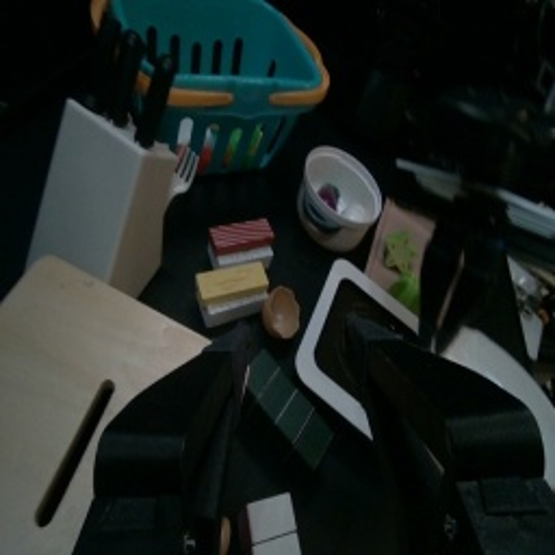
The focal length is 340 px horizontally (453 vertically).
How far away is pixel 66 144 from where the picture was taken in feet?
0.864

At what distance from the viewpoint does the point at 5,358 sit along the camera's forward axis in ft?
0.585

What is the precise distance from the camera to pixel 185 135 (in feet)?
1.249

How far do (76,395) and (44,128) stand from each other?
0.330 m

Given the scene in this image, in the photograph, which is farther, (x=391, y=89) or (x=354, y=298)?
(x=391, y=89)

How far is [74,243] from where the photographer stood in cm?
27.5

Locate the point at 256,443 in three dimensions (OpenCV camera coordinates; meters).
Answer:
(-0.020, 0.114, 0.317)

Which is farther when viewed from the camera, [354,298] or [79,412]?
[354,298]

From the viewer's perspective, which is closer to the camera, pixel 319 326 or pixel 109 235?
pixel 109 235

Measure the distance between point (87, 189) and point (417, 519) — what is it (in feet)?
0.902

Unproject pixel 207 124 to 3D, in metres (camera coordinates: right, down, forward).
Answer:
(-0.080, -0.131, 0.380)

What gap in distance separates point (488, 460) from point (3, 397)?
0.209 meters

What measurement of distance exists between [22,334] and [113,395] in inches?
2.19

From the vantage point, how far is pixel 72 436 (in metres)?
0.173

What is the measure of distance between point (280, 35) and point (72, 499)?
0.487 m

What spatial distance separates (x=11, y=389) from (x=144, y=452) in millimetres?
151

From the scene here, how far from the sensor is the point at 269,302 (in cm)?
36.1

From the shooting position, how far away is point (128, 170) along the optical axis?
0.258m

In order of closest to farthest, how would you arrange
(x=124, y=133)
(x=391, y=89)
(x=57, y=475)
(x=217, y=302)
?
(x=57, y=475) → (x=124, y=133) → (x=217, y=302) → (x=391, y=89)

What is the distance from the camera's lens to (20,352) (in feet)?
0.598

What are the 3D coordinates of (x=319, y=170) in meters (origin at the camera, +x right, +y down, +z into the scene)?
(0.060, -0.120, 0.494)

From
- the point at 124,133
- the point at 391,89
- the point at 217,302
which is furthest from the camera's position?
the point at 391,89

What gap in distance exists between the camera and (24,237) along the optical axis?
12.96 inches
